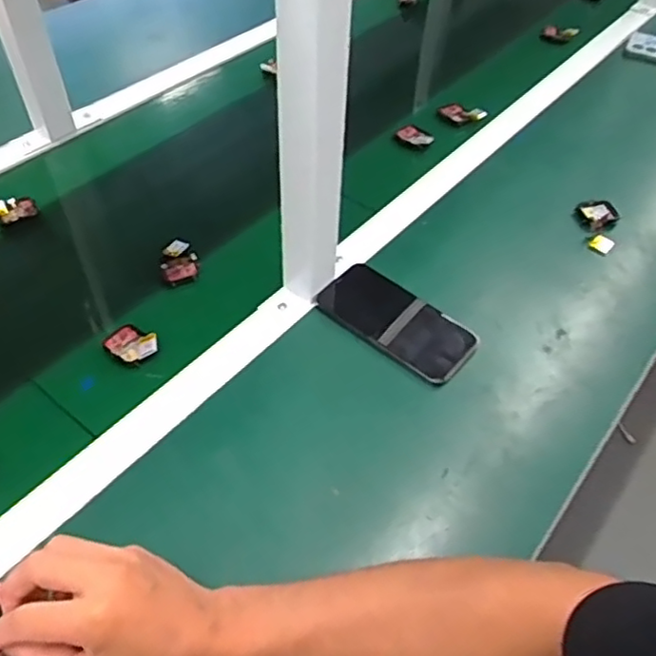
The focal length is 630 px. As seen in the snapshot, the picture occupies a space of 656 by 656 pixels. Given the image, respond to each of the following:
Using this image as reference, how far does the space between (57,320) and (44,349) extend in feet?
0.22

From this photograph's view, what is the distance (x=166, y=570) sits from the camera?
0.41 m

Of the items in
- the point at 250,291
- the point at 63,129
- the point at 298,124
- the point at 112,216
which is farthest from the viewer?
the point at 112,216

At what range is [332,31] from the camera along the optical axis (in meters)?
0.45

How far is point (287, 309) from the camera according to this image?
0.63m

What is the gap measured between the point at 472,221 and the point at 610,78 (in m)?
0.44

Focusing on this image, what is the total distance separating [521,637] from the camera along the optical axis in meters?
0.38

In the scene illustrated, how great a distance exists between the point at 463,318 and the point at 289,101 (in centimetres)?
27.7

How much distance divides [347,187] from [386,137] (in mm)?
89

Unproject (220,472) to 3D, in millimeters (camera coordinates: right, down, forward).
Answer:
(-90, 121, 529)

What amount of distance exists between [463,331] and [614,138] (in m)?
0.53

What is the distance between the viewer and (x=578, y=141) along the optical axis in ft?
3.18

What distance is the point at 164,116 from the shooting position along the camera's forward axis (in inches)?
32.86

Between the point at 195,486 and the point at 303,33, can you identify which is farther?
the point at 195,486

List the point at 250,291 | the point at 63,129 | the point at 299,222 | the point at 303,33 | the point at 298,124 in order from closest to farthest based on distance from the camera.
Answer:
the point at 303,33 < the point at 298,124 < the point at 299,222 < the point at 250,291 < the point at 63,129

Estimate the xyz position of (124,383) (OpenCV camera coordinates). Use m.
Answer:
(-0.187, 0.051, 0.580)

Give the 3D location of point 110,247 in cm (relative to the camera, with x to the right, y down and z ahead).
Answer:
(-33.7, -12.5, 98.1)

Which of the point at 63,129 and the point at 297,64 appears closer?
the point at 297,64

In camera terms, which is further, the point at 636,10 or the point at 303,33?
the point at 636,10

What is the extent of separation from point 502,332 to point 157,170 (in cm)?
55.1

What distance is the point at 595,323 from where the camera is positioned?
0.63 m

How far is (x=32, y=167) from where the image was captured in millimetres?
844

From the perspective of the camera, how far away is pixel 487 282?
65.9 centimetres
